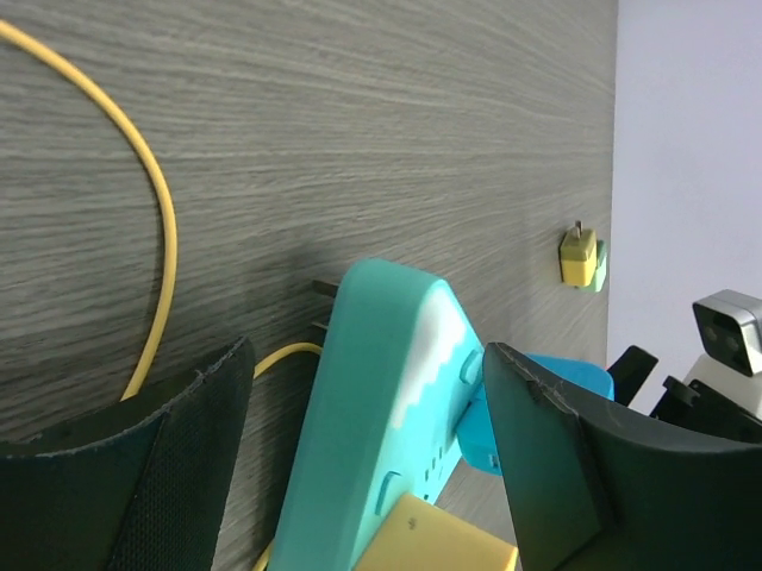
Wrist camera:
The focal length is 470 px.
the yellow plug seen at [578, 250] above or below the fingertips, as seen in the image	Above
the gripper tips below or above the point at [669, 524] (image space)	Above
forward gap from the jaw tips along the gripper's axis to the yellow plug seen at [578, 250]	22.4 cm
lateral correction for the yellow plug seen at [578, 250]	Right
